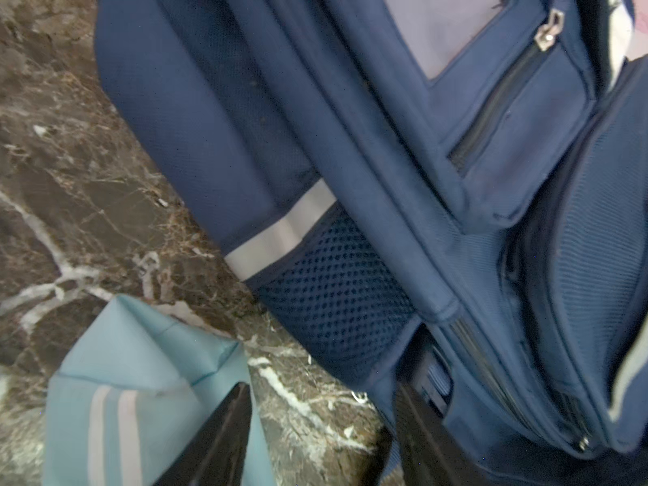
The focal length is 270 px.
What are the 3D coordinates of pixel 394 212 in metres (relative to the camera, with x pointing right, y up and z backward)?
(0.025, 0.010, -0.096)

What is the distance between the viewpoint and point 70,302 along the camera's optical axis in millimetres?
114

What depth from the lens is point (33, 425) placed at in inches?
4.20

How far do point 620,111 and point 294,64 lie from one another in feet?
0.592

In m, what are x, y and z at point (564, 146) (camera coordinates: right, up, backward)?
(0.109, 0.041, -0.123)

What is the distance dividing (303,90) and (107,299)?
0.117 meters

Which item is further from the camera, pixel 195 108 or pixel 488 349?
pixel 488 349

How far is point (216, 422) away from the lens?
0.237 ft

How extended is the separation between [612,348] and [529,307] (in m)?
0.068

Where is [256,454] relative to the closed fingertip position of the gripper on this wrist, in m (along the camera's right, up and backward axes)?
(-0.030, -0.039, -0.027)

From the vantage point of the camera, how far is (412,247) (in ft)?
0.324

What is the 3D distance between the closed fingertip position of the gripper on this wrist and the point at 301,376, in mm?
63

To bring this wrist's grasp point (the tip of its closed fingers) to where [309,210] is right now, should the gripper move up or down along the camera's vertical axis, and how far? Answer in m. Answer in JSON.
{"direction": "up", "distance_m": 0.061}

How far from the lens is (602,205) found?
0.461 ft

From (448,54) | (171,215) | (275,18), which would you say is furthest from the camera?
(171,215)

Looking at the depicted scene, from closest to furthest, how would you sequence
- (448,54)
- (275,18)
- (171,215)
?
(275,18) < (448,54) < (171,215)

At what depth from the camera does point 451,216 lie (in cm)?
10.5

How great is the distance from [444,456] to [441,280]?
5.5 centimetres

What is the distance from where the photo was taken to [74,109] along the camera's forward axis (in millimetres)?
120

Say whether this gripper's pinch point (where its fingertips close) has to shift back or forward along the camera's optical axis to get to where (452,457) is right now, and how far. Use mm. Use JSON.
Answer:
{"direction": "back", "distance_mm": 33}

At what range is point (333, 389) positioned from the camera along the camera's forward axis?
0.161 meters

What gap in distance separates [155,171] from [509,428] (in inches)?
9.46

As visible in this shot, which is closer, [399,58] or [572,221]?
[399,58]

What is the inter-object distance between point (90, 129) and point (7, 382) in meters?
0.102

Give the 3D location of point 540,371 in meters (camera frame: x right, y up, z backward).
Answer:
(0.106, -0.059, -0.134)

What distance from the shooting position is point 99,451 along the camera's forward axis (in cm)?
8.4
